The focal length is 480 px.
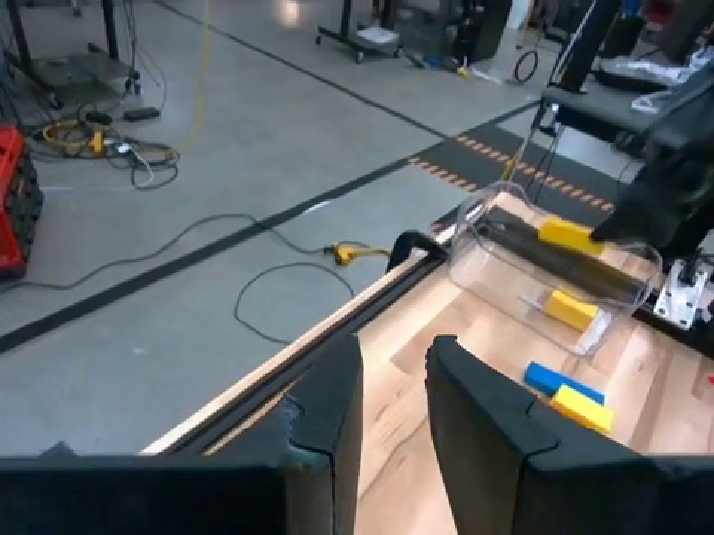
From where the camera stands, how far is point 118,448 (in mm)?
1293

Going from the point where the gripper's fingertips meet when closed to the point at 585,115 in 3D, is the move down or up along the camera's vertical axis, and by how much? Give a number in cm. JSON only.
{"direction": "up", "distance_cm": 34.4}

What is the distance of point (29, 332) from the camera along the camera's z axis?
1.540 meters

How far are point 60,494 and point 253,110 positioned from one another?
3.401 m

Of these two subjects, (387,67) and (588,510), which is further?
(387,67)

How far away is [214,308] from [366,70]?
3140 millimetres

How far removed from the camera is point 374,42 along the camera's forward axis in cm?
450.0

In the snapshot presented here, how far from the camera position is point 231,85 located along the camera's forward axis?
3476 mm

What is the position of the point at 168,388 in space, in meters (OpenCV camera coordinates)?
(-0.576, 0.371, 1.462)

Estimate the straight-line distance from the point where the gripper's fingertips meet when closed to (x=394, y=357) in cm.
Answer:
47.7

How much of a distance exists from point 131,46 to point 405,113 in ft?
6.383

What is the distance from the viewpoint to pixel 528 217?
2.843 feet

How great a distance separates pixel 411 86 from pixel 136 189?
262.3cm

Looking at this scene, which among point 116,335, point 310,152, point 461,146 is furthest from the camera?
point 461,146

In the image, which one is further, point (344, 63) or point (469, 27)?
point (469, 27)

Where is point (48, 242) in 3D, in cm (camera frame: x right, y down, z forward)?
(-121.8, -9.7, 187.7)

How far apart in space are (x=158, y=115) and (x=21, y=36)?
2.771ft

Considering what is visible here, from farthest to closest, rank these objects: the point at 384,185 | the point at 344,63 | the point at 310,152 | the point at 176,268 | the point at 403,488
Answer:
the point at 344,63, the point at 310,152, the point at 384,185, the point at 176,268, the point at 403,488

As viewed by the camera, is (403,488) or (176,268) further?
(176,268)

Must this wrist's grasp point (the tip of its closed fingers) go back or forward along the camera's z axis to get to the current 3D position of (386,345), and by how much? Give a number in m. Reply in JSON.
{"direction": "forward", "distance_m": 0.481}

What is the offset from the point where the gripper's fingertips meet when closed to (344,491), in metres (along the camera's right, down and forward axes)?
(-0.011, 0.009, -0.047)

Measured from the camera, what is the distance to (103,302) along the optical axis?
5.553ft

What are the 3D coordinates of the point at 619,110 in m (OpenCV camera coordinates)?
(0.551, -0.330, 1.012)

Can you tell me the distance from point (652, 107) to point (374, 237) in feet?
4.567

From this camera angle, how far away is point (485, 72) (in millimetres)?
4693

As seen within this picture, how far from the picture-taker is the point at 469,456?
75 millimetres

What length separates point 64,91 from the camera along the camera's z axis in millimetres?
2778
